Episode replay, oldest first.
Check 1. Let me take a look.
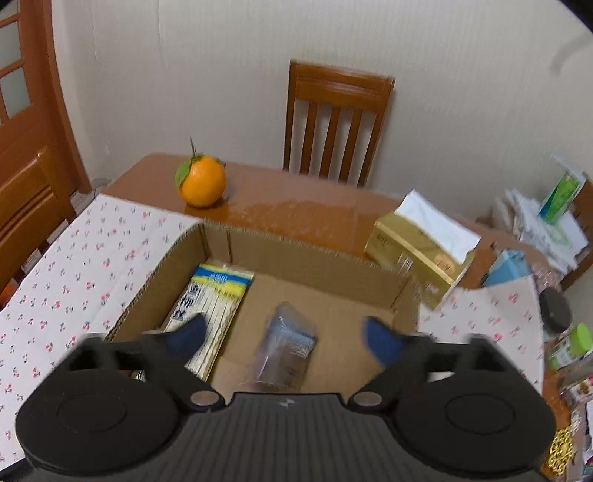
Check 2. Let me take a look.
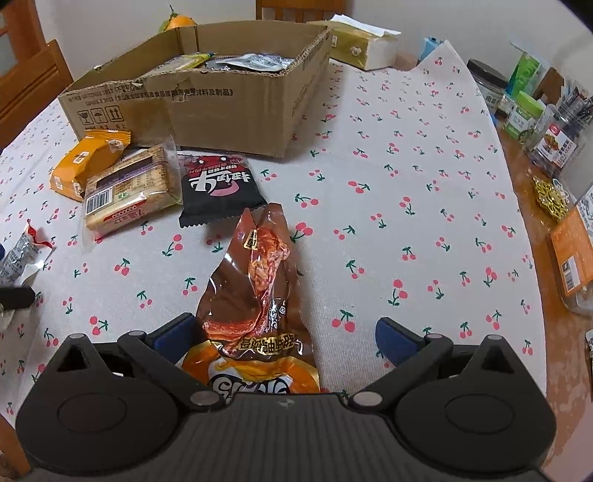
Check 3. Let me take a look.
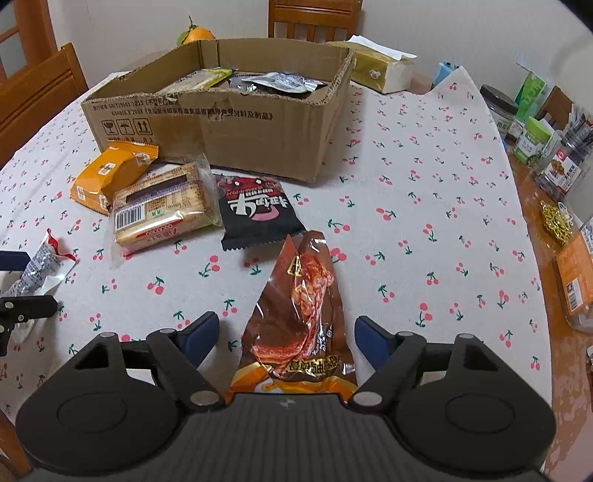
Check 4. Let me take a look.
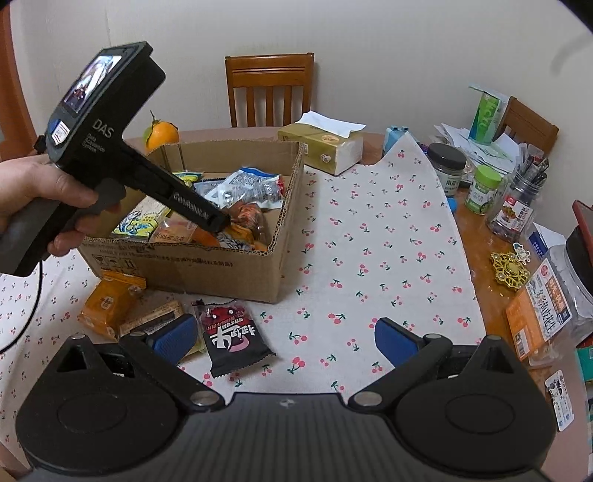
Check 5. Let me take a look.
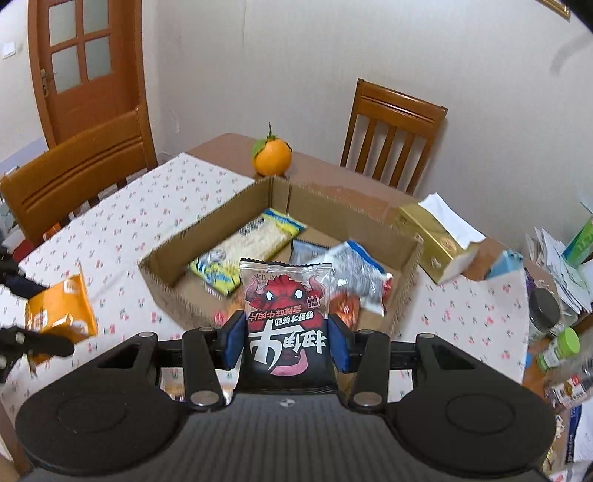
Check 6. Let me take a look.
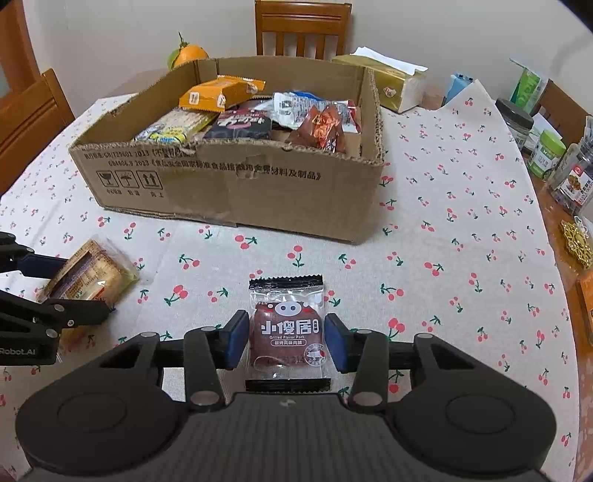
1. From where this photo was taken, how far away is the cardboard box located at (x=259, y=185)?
175 millimeters
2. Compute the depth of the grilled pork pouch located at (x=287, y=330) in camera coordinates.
144 millimeters
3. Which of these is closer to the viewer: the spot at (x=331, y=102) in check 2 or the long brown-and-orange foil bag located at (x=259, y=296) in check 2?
the long brown-and-orange foil bag located at (x=259, y=296) in check 2
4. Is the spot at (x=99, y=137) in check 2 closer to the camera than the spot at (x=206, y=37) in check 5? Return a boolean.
true
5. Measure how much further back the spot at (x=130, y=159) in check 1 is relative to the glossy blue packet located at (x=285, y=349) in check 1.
1231 millimeters
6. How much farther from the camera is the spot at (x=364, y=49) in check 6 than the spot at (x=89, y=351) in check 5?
116 millimeters
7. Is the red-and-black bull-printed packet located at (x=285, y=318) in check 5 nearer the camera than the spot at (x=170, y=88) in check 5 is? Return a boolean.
true
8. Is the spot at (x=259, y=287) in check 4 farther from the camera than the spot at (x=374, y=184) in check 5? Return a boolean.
false
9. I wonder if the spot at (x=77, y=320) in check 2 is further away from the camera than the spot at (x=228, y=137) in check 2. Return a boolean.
false
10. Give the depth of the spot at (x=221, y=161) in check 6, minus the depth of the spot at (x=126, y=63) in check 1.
-831 millimeters
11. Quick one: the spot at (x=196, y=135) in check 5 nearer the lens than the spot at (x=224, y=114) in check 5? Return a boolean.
false
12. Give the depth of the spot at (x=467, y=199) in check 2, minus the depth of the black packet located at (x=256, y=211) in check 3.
29 millimeters
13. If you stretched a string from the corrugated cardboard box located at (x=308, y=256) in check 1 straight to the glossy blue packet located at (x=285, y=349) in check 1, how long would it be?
100 millimeters
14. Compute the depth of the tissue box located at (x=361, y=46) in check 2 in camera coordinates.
313 millimeters
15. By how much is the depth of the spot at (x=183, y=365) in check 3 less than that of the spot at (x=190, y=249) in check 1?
229 millimeters
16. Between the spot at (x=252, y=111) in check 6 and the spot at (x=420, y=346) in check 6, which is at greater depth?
the spot at (x=252, y=111) in check 6
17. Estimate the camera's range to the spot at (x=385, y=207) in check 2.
198 millimeters
